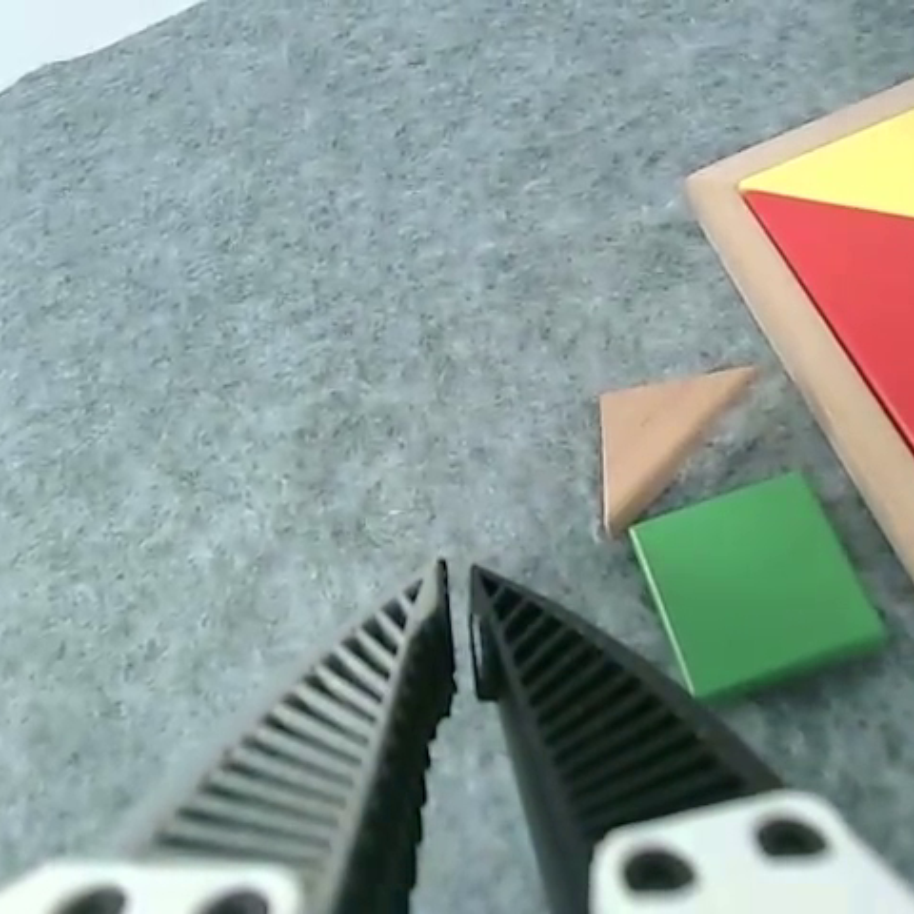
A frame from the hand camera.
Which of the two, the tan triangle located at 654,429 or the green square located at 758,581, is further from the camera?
Farther: the tan triangle
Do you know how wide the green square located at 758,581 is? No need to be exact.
3 cm or so.
